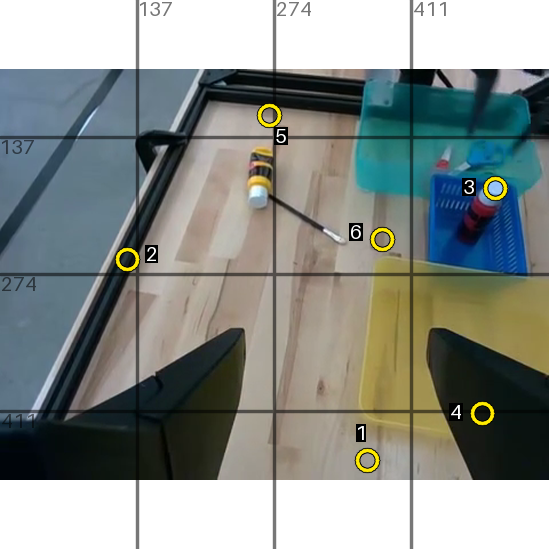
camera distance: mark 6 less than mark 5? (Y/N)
Y

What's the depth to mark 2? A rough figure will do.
52 cm

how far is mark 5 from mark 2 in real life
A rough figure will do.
35 cm

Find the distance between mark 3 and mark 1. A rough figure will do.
35 cm

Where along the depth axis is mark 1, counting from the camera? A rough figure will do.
38 cm

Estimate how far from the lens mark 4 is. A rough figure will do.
8 cm

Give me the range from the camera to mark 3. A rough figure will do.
42 cm

